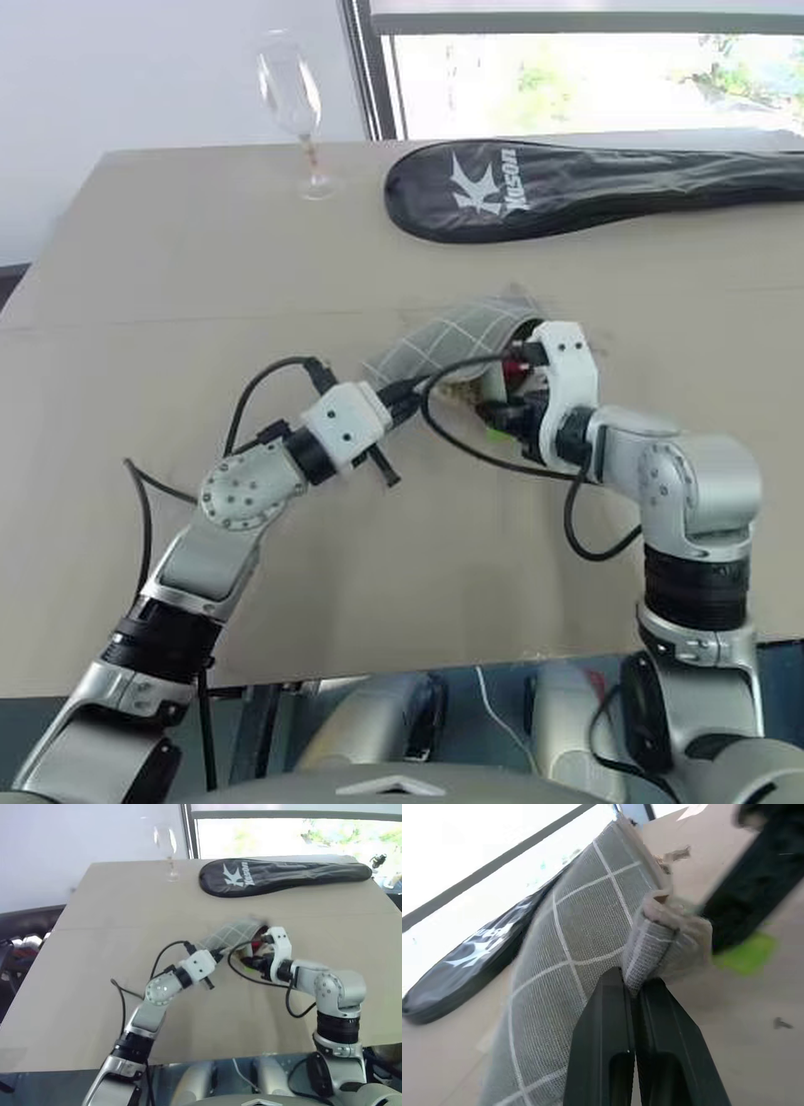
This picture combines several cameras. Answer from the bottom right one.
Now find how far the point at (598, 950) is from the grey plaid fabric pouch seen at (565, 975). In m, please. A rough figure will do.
0.02 meters

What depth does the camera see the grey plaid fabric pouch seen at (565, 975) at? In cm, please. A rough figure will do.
11 centimeters

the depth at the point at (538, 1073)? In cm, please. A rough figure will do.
9 centimeters

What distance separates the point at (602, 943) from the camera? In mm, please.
113 millimeters

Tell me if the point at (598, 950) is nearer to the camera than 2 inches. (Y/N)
N

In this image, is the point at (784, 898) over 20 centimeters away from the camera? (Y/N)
N

